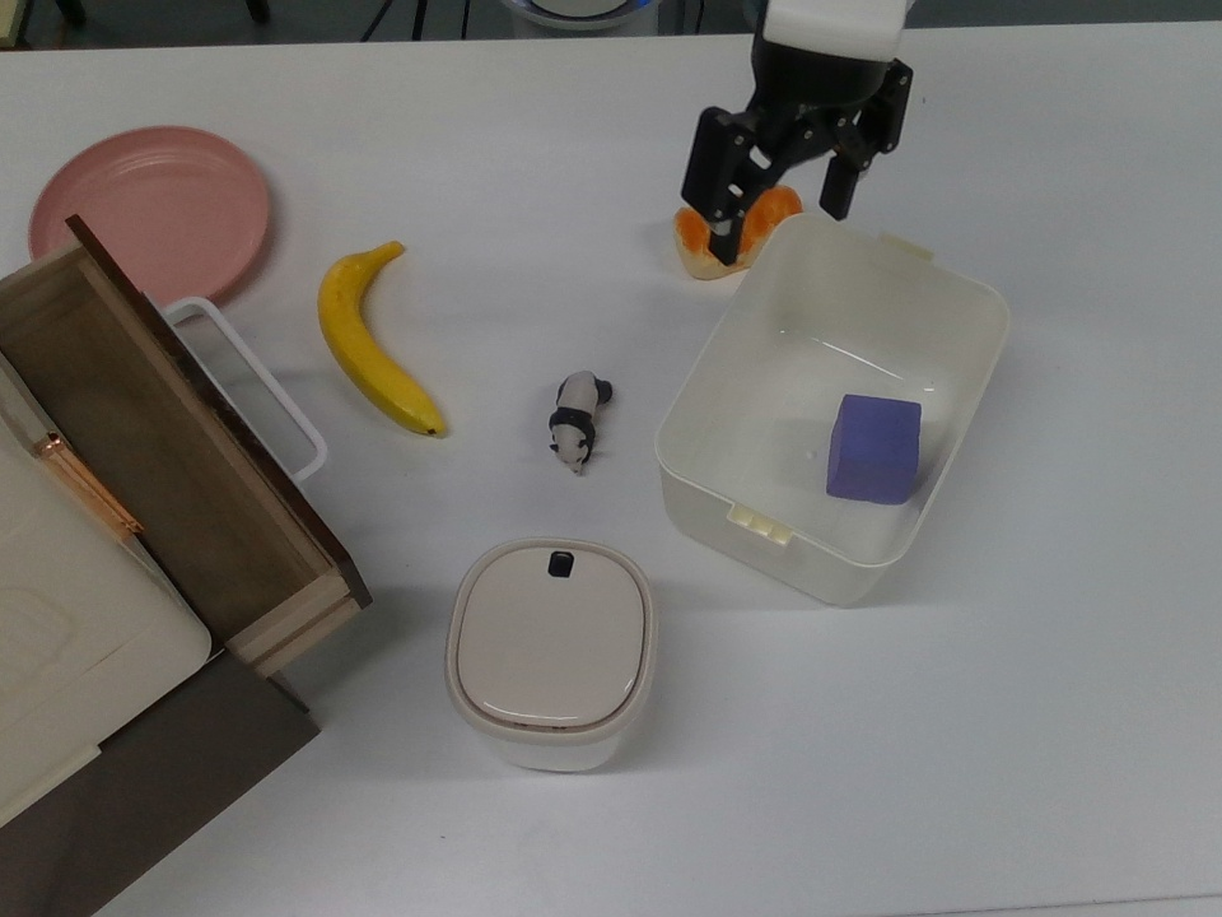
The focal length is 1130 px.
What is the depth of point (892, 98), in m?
0.67
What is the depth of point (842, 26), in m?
0.52
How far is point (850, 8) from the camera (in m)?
0.52
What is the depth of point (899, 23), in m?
0.52
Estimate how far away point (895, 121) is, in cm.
69.0
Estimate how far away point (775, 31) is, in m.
0.53
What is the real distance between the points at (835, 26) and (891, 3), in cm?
2.9
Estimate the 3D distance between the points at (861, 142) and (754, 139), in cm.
7.0
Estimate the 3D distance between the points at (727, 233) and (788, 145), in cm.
6.7
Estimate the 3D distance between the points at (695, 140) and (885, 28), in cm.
14.1
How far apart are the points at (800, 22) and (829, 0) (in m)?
0.02
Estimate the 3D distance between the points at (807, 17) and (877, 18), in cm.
3.2
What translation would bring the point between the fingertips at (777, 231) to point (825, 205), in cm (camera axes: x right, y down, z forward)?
3.3, -2.0, 1.8
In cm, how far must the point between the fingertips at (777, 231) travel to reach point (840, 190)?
4.8
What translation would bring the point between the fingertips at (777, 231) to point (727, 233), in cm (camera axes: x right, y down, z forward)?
-3.4, 1.0, -4.1
